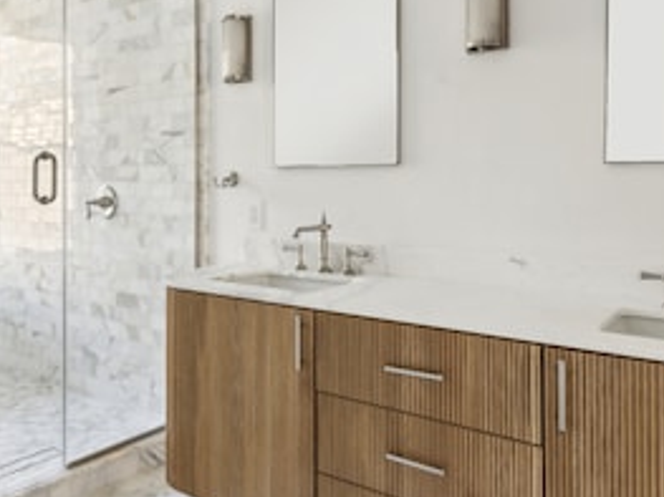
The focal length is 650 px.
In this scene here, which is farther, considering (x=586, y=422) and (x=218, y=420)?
(x=218, y=420)

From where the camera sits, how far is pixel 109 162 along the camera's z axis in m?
2.93

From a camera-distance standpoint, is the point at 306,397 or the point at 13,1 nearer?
the point at 306,397

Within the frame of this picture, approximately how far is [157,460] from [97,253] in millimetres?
972

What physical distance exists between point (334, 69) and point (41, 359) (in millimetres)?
2017

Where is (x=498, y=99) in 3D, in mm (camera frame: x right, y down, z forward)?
(519, -490, 2126)

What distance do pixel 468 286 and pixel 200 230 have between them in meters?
1.26

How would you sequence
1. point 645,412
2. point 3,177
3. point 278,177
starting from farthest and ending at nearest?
point 3,177 → point 278,177 → point 645,412

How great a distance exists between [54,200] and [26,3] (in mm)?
1024

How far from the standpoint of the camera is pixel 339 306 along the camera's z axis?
1.86 metres

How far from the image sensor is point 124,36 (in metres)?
2.90

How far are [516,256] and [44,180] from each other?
221 centimetres

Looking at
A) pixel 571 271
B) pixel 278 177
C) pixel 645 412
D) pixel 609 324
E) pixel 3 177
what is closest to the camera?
pixel 645 412

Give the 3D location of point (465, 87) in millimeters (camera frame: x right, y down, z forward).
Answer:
(429, -548, 2183)

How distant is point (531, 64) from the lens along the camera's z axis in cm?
206

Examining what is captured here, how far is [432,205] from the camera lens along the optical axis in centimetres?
229

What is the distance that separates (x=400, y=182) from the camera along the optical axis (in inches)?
92.8

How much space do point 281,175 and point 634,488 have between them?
1.65m

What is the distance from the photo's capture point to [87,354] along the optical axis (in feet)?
9.86

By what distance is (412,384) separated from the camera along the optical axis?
1.75m

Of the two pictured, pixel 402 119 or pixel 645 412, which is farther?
pixel 402 119

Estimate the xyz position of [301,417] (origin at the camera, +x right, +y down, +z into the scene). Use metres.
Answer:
(-0.10, 0.49, 1.95)

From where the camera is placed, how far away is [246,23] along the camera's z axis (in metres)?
2.65
